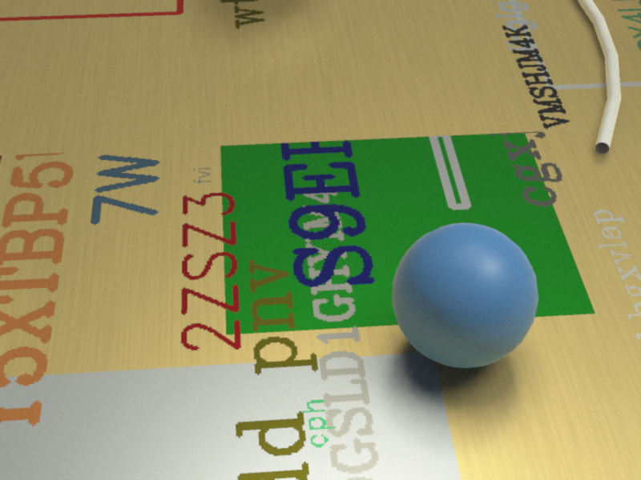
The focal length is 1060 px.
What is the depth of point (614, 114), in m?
0.411
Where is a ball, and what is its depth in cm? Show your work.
Position in the image: (465, 295)
Edge pixels: (393, 295), (538, 295)
Size in the image = 538 - 393 = 145 px
Actual size ≈ 4.1 cm
Distance = focal length × actual size / size in the image = 1060 × 4.1 / 145 = 30.0 cm
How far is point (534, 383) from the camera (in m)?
0.316
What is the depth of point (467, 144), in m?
0.404
